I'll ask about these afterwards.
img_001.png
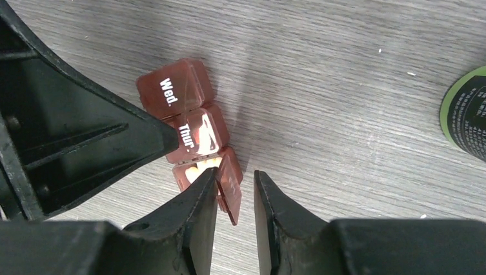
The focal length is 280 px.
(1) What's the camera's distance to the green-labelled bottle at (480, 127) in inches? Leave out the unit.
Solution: 5
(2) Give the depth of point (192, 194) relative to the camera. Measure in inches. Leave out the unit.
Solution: 4
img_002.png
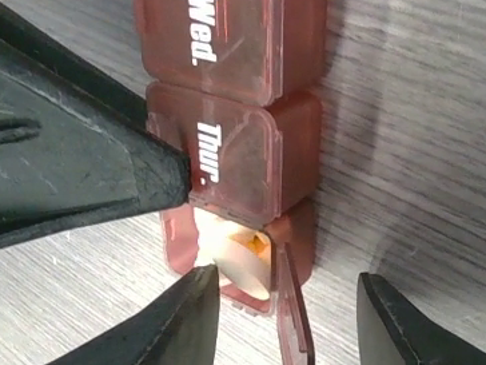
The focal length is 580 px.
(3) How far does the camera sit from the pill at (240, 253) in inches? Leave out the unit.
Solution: 6
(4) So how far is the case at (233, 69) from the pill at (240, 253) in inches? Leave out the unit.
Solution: 2
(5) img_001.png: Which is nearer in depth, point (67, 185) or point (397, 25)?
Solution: point (67, 185)
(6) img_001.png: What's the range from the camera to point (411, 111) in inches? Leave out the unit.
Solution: 6
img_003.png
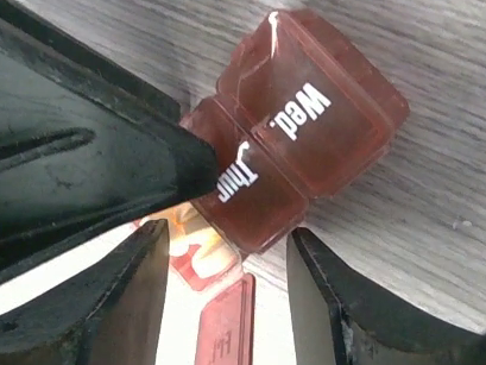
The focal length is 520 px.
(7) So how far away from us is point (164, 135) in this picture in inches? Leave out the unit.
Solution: 5
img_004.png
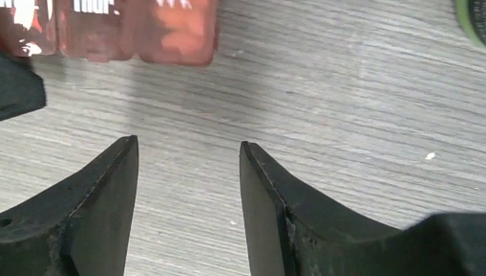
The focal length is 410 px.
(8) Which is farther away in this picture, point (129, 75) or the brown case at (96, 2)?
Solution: point (129, 75)
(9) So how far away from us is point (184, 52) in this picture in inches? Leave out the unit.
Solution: 5
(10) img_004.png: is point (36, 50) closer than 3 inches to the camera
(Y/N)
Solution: N
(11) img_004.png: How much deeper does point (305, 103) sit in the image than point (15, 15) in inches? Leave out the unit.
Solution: 2
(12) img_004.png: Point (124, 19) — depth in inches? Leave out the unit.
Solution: 5
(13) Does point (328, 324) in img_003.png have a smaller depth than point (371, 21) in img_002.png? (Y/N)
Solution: Y
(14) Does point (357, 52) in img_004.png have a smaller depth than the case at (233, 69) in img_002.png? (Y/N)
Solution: N
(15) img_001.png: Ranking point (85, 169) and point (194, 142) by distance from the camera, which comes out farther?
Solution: point (194, 142)
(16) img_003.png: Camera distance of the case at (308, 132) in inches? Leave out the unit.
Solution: 5
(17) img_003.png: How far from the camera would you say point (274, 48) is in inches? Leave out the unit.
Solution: 5
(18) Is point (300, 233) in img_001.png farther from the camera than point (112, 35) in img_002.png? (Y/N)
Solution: N
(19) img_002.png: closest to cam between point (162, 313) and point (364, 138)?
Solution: point (162, 313)
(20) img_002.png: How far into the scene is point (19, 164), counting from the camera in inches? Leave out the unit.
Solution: 5
